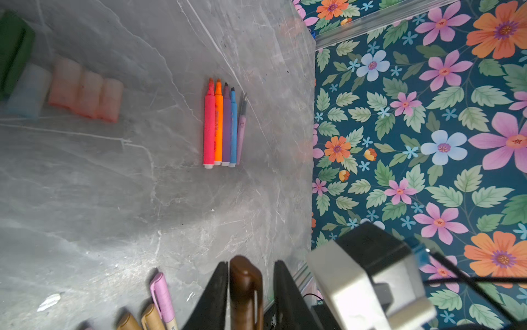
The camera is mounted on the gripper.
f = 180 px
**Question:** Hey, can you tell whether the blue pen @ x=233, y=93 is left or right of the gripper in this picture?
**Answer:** left

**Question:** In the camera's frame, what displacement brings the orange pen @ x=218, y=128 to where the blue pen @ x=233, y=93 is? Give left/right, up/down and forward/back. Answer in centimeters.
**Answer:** right by 1.9; up by 6.1; forward by 2.9

